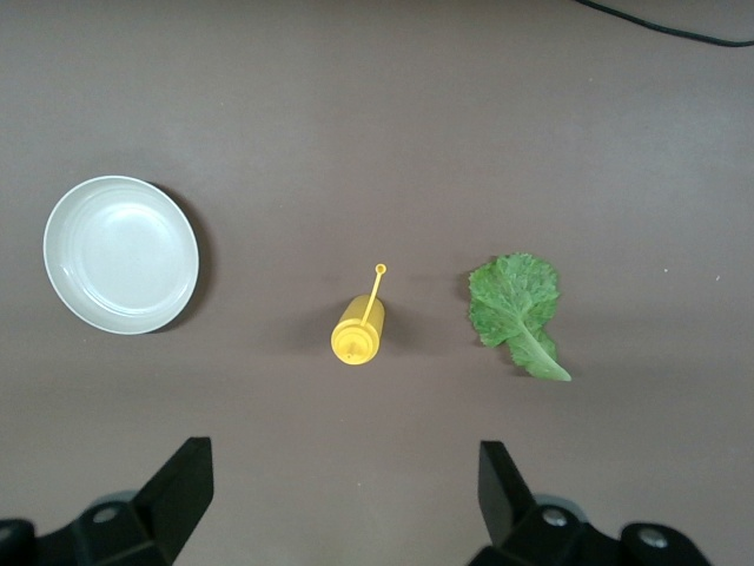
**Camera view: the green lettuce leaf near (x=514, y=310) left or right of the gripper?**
The green lettuce leaf near (x=514, y=310)? right.

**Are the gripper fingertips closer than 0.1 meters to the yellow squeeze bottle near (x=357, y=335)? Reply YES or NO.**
NO

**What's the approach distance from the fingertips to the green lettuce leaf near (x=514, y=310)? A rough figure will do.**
About 15 inches.

